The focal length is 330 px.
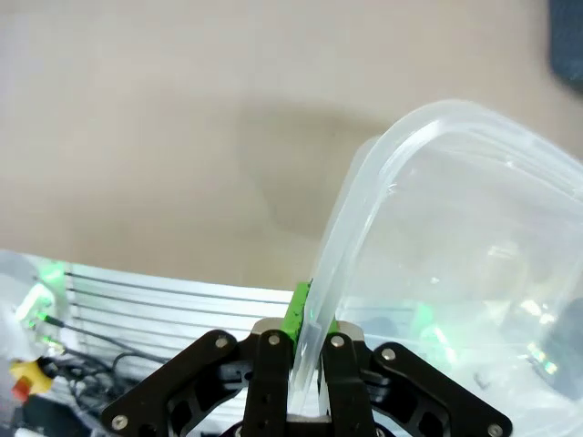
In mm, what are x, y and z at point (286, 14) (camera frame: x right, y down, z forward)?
(-4, -168, 229)

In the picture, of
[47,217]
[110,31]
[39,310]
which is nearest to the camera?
[110,31]

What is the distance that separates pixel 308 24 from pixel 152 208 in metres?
0.207

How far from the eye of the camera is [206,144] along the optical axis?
10.38 inches

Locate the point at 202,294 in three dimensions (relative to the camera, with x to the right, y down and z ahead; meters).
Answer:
(-0.133, 0.106, 0.475)

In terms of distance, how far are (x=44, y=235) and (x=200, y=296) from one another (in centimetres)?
25.5

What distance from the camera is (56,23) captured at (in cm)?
19.9

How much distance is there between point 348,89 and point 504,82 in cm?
17.3

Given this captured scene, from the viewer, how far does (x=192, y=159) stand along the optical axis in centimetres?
26.7

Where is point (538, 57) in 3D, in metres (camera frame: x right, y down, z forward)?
(0.274, -0.184, 0.258)

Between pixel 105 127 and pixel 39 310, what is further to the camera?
pixel 39 310

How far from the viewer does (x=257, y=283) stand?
0.320 meters

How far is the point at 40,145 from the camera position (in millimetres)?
240

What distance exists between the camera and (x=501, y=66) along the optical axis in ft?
0.854

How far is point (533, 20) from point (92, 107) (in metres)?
0.454

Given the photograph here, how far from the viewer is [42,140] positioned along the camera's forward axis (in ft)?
0.782

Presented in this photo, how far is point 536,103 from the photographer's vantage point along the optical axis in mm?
279

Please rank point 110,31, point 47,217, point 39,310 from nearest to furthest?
point 110,31
point 47,217
point 39,310

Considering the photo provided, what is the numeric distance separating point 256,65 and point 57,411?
0.796m

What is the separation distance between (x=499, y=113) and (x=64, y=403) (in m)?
0.911

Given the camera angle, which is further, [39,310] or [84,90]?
[39,310]

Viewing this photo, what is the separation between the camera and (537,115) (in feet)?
0.933
